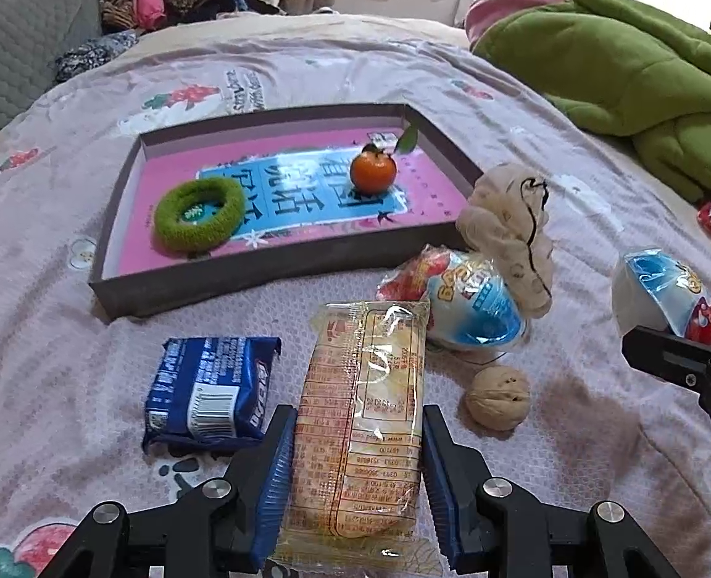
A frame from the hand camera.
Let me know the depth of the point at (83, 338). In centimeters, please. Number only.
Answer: 19.3
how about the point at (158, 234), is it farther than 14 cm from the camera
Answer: Yes.
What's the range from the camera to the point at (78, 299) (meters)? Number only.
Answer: 0.212
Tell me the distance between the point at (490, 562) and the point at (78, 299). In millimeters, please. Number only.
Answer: 271
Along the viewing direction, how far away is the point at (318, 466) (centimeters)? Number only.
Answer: 9.9
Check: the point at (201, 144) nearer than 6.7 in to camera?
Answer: No.
